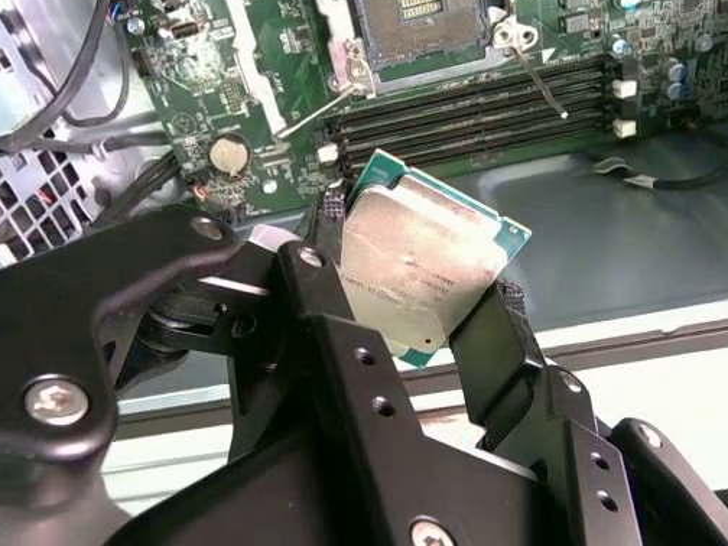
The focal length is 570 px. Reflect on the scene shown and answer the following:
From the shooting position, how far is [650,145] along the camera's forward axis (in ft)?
0.962

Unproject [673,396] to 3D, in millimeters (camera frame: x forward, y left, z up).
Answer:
(200, -110, -44)

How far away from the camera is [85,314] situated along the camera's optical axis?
7.5 centimetres

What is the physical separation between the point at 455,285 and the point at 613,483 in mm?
70

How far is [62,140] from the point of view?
31.7cm

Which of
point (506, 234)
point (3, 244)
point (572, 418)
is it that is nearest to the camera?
point (572, 418)

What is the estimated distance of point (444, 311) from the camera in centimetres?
15.5

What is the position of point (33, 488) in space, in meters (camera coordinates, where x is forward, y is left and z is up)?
(0.058, 0.034, -0.022)

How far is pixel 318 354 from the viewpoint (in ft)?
0.284

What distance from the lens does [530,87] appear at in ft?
0.939

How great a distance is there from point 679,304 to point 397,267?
11.8cm

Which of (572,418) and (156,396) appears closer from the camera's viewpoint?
(572,418)

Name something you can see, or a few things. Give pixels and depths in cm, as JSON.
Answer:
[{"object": "open motherboard socket", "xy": [422, 3], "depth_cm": 26.5}]

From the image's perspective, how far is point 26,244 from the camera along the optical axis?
0.907 feet

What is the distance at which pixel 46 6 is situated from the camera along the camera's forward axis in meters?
0.285

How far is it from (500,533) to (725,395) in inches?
6.52

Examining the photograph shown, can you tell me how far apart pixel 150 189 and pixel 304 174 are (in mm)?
93
